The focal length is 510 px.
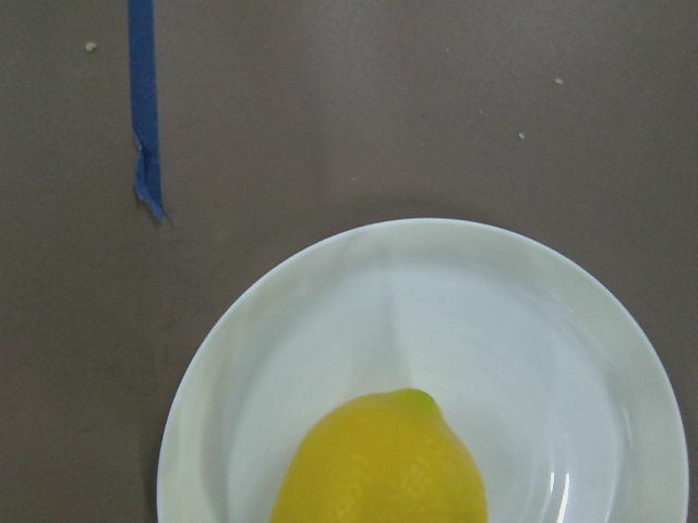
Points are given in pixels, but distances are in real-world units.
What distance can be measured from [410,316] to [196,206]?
0.303 feet

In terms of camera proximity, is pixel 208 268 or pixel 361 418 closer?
pixel 361 418

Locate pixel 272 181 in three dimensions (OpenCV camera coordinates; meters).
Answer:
(-0.030, -0.032, 0.197)

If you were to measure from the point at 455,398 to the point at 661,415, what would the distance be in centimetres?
7.5

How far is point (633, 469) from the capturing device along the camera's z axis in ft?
0.625

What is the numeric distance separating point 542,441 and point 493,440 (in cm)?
1.9

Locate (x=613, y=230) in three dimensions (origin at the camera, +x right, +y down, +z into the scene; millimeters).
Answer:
(106, -14, 204)

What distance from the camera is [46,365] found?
0.621 ft

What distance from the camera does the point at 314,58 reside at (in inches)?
7.87

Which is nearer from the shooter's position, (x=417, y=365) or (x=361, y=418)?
(x=361, y=418)

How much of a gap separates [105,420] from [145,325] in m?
0.038

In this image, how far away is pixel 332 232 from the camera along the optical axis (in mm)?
198

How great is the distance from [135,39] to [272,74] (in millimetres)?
54

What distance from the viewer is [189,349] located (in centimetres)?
19.3

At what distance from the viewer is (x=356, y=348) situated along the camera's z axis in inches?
7.62

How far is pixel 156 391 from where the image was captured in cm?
19.2

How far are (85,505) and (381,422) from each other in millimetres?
123

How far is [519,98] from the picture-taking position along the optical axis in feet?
0.669

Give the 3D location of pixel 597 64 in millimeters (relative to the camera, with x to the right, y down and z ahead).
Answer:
(101, -82, 206)

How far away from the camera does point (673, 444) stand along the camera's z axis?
0.185 meters
